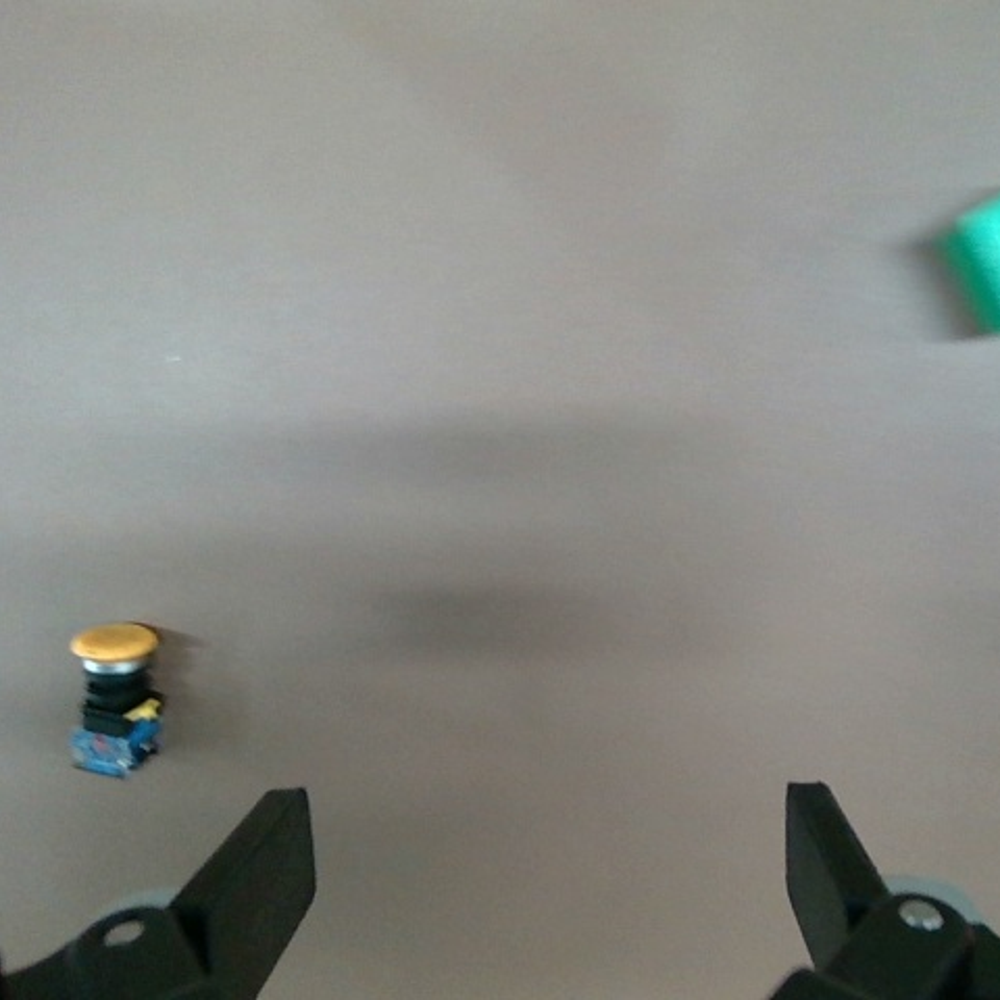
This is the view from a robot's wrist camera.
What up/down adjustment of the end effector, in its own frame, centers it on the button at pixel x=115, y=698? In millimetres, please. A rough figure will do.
Down 75 mm.
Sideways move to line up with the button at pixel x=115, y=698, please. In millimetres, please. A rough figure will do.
Left 247 mm.
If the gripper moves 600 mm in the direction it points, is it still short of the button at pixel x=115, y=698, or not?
No.
